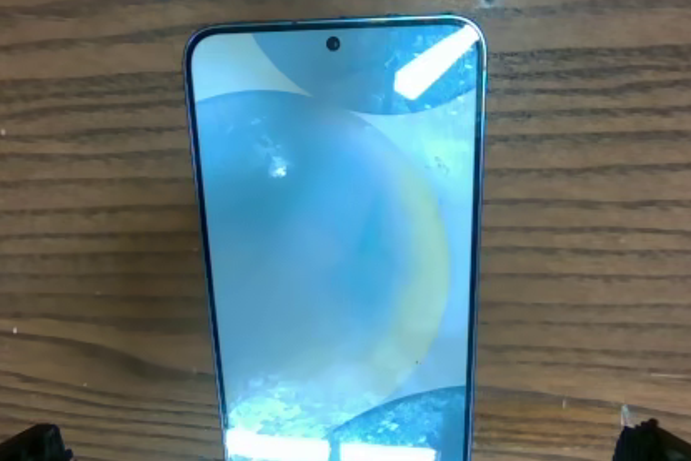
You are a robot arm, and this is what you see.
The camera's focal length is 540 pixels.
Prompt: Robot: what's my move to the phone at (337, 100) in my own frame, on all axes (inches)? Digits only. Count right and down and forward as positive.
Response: [0.1, -1.9, 2.7]

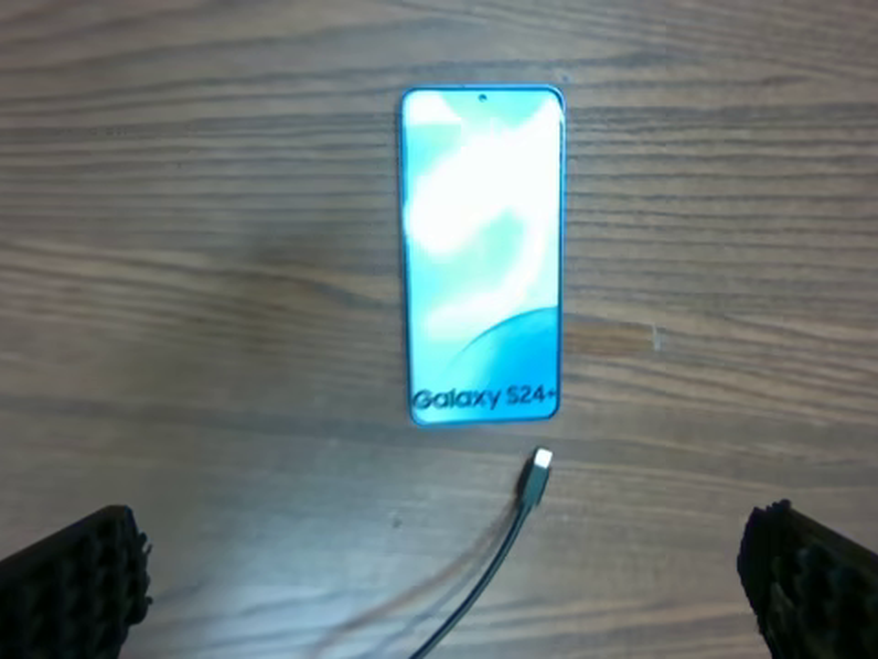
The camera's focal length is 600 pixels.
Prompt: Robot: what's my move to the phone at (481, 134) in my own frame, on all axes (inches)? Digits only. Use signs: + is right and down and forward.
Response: [0.9, -1.3, 8.2]

